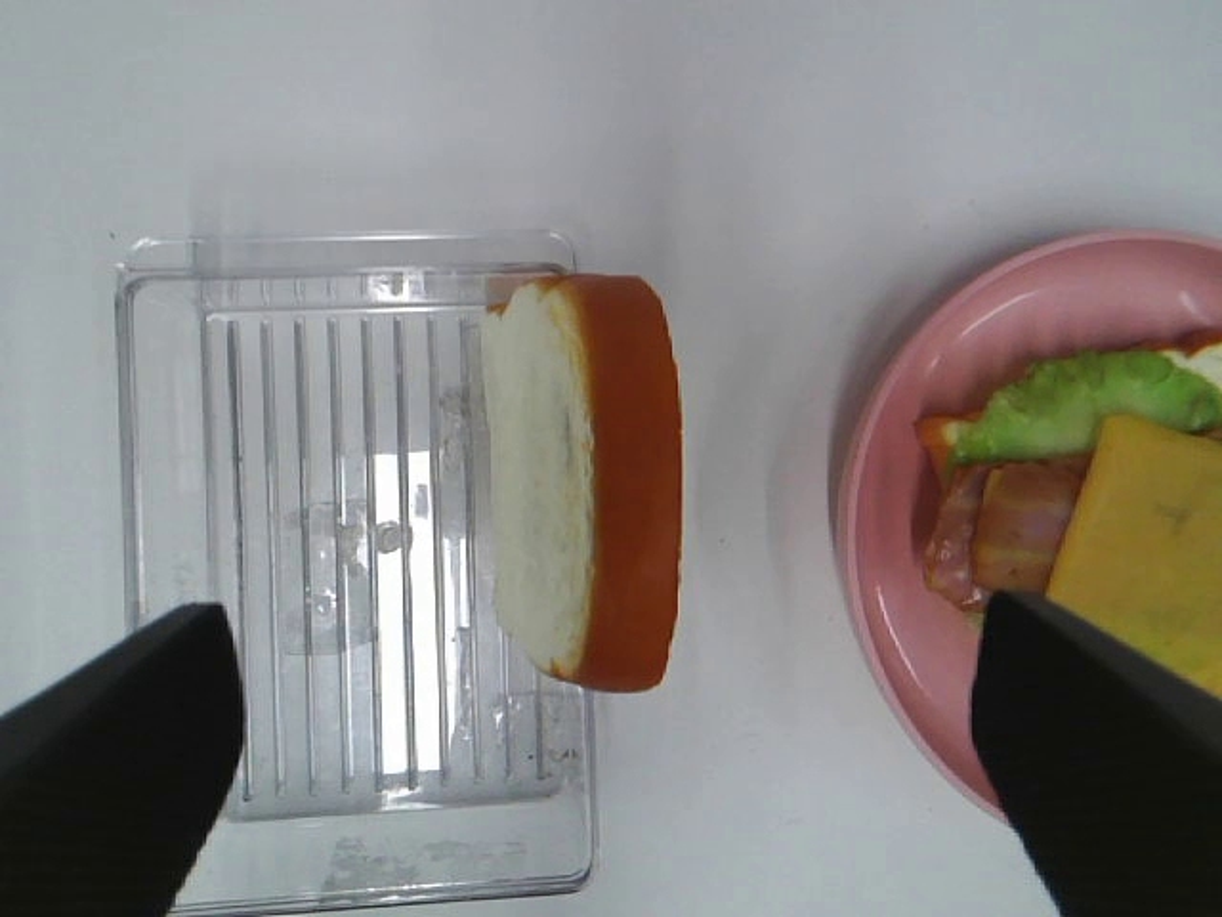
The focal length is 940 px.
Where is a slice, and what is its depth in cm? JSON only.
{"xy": [579, 363], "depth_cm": 20.4}
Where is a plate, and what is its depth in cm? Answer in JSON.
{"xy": [1104, 287], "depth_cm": 33.5}
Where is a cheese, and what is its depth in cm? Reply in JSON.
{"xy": [1138, 562], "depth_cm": 30.9}
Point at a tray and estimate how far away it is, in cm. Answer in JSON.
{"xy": [302, 386], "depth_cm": 32.3}
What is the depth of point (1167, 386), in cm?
31.8
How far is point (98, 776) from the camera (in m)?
0.089
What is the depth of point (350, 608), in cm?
32.4
